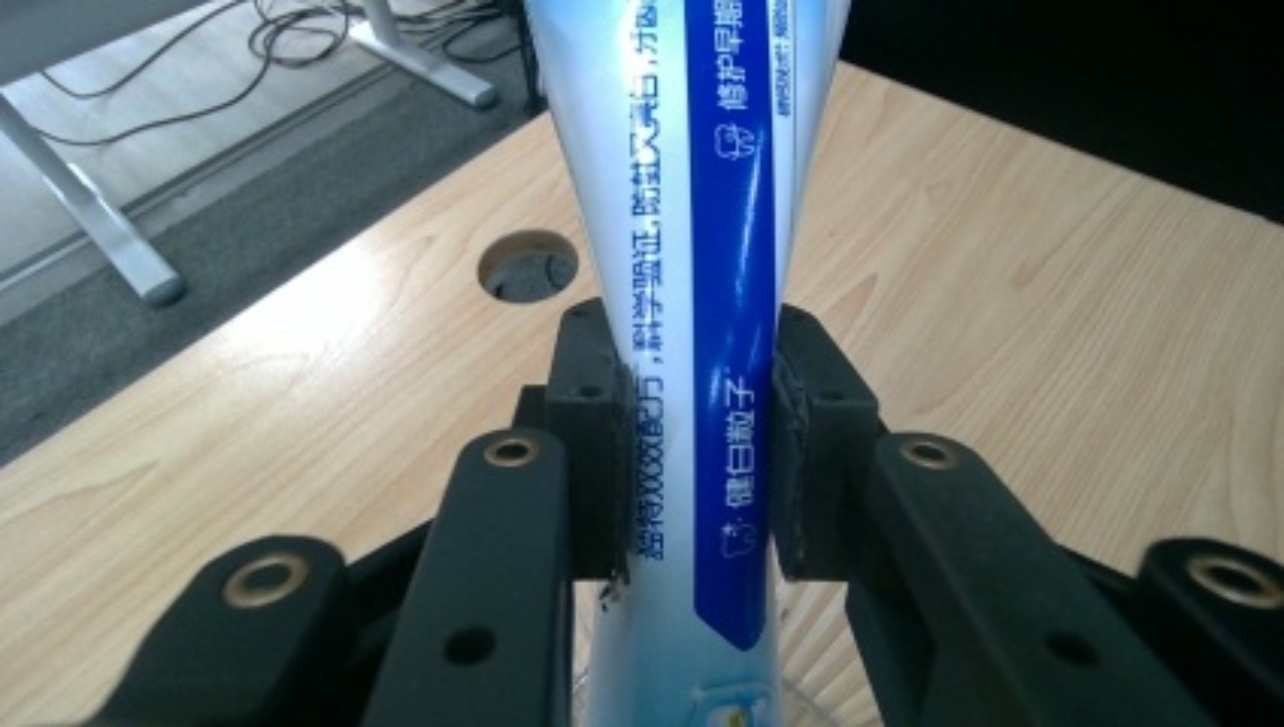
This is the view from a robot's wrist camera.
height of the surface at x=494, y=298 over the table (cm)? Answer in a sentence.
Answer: It's 0.0 centimeters up.
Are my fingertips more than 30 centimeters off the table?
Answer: No.
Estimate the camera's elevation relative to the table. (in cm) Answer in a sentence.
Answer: The camera is at 23.0 centimeters.
